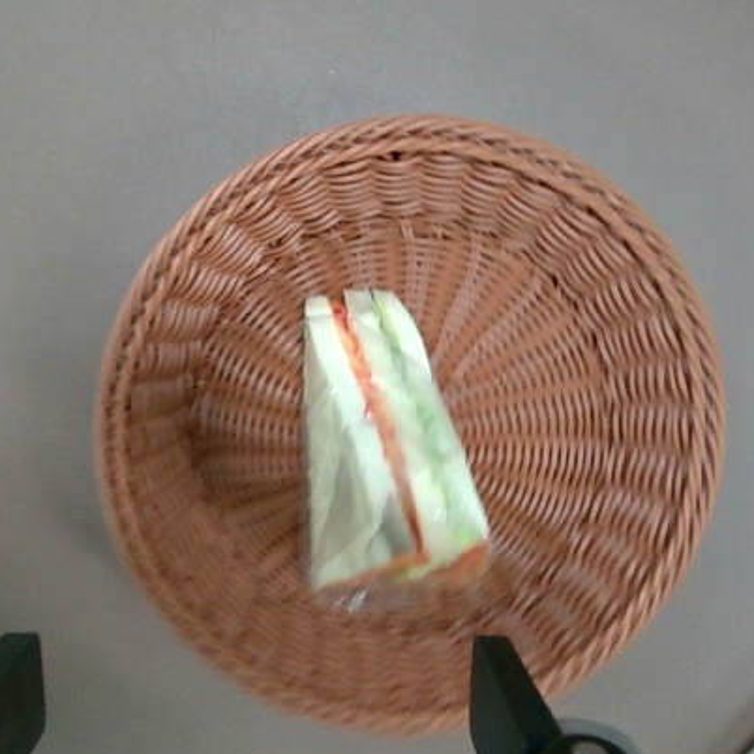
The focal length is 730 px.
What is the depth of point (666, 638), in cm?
40.1
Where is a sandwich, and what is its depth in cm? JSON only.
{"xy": [387, 451], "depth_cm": 29.0}
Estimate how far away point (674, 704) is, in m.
0.407
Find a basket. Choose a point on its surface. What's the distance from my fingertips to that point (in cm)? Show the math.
Where the fingertips would meet: pixel (262, 646), depth ≈ 16.3 cm
Basket: pixel (595, 289), depth ≈ 35.3 cm
Forward = object depth - fingertip depth = 35.3 - 16.3 = 19.0 cm
Right of the fingertips ≈ 14.8 cm
Down from the fingertips ≈ -11.2 cm
Straight-line distance = sqrt(forward^2 + right^2 + down^2) = sqrt(19.0^2 + 14.8^2 + (-11.2)^2) = 26.6 cm
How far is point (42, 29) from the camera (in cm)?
36.4
